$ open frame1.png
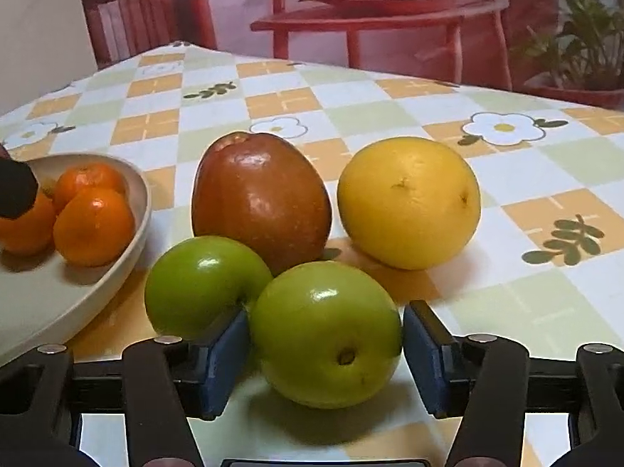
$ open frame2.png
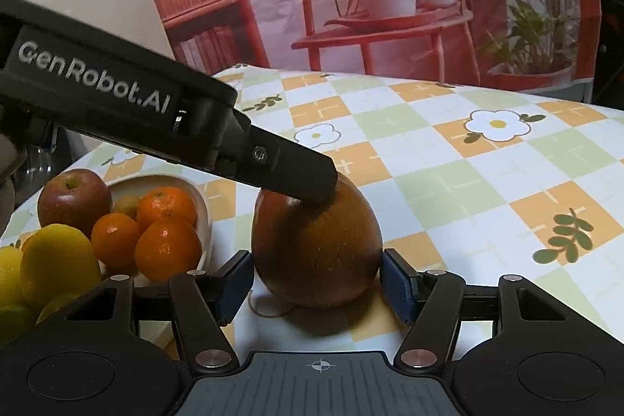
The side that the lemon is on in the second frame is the left.
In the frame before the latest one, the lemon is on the right.
